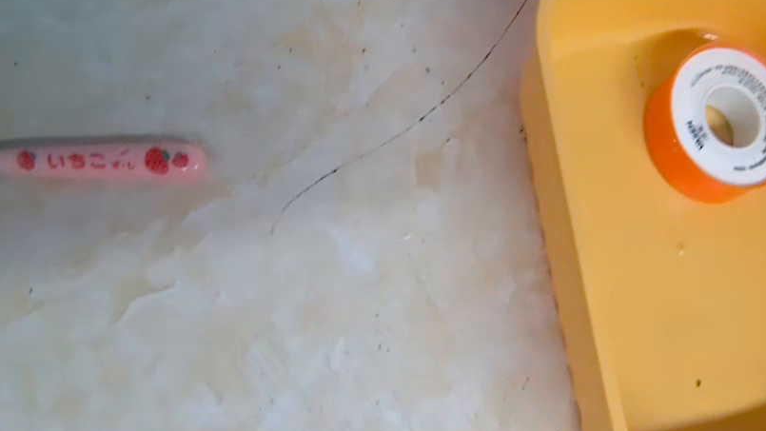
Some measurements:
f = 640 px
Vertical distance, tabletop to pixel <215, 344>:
0 mm
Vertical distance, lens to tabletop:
281 mm
